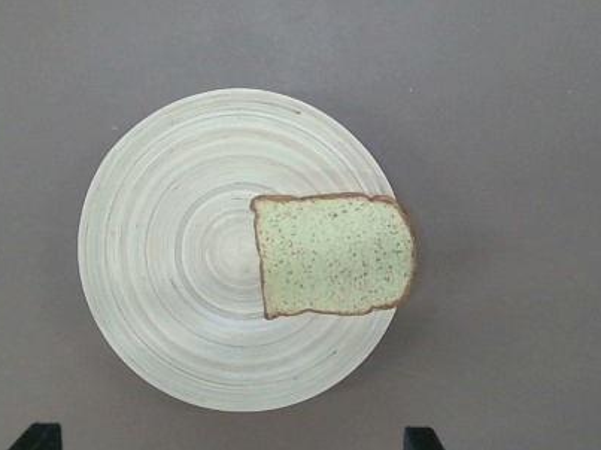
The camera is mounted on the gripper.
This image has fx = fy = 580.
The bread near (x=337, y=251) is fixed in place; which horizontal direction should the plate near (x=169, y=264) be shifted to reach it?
right
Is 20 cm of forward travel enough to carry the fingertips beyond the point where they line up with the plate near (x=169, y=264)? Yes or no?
no
